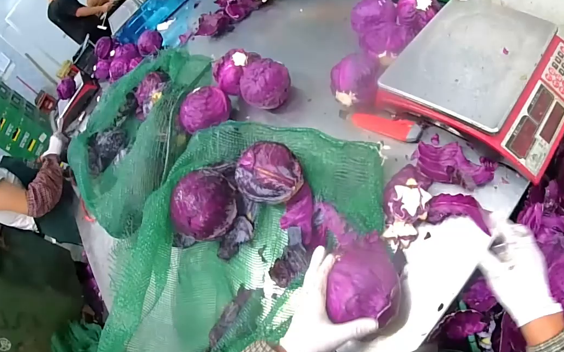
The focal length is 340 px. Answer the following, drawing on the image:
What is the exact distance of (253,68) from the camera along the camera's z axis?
2.270ft

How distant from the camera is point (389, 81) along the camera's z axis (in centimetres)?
52.3

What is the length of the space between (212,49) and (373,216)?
2.837ft

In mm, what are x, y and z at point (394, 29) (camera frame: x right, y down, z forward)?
(202, -297, 591)

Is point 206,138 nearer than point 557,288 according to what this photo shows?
No

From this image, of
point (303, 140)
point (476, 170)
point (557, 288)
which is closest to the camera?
point (557, 288)

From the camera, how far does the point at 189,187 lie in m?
0.591

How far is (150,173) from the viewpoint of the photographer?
738 millimetres

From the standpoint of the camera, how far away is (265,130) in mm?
677

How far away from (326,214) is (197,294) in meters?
0.323

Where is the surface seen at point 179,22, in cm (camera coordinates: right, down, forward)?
(-50.3, -68.3, 135.5)

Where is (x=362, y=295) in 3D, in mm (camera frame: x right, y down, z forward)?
(94, 145, 379)

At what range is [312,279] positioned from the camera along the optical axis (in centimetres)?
41.8

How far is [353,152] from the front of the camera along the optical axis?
0.556m

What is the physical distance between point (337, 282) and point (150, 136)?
57.8cm

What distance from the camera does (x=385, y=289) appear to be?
379mm

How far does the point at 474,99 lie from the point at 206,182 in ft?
1.539

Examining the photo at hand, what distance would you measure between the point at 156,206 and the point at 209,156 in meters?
0.141

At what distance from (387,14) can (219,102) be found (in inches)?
16.48

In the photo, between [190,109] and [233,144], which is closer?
[233,144]

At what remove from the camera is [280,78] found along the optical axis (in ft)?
2.301

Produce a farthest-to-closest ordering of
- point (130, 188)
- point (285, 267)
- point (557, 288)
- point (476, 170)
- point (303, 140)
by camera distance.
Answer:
point (130, 188) → point (303, 140) → point (285, 267) → point (476, 170) → point (557, 288)

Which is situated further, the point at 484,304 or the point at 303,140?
the point at 303,140
